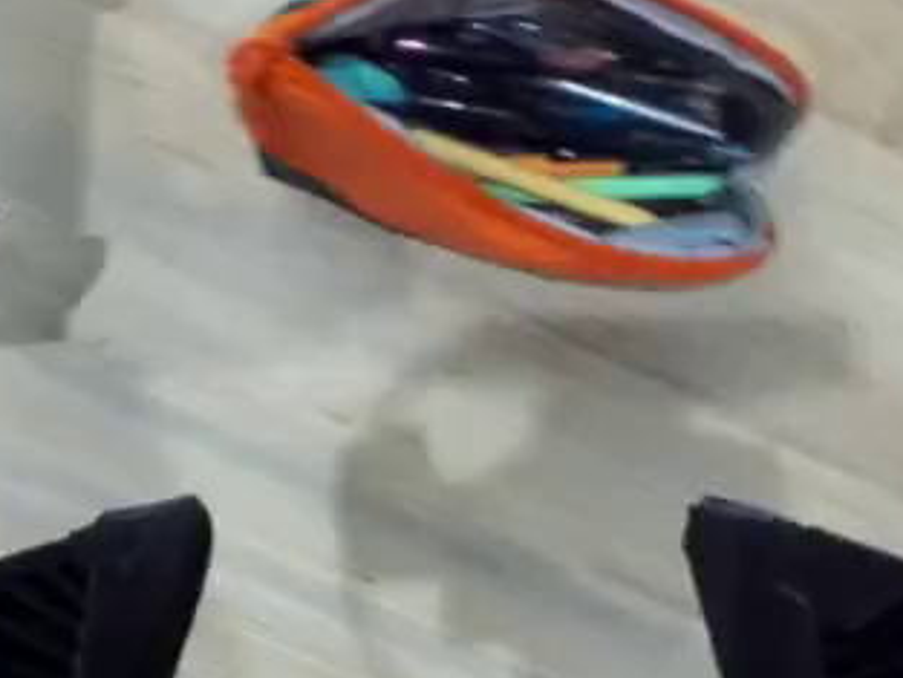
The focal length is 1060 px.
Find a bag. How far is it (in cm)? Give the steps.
Location: (506, 99)
Edges: (252, 35), (764, 163)
Apparent size = sqrt((764 - 252)**2 + (163 - 35)**2) = 528 px
True size ~ 20.9 cm
Depth = focal length * true size / apparent size = 1060 * 20.9 / 528 = 42.0 cm
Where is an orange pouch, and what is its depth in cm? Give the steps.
Location: (341, 148)
Edges: (257, 30), (760, 168)
Apparent size = sqrt((760 - 257)**2 + (168 - 30)**2) = 522 px
True size ~ 20.9 cm
Depth = focal length * true size / apparent size = 1060 * 20.9 / 522 = 42.4 cm
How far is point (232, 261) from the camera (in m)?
0.47
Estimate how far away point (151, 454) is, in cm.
48.3
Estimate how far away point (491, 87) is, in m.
0.42
